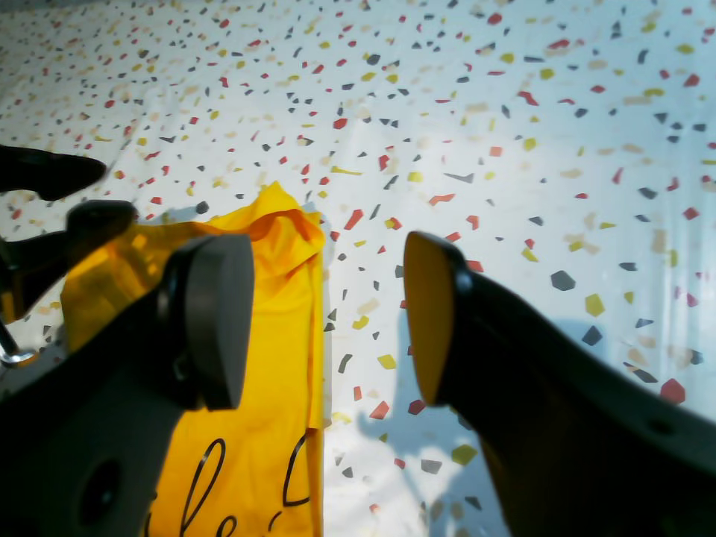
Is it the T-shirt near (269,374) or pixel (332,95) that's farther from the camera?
Pixel (332,95)
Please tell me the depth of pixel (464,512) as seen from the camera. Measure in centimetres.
23.9 cm
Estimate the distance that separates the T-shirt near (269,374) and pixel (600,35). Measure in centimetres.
36.4 cm
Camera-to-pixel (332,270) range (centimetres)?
31.3 cm
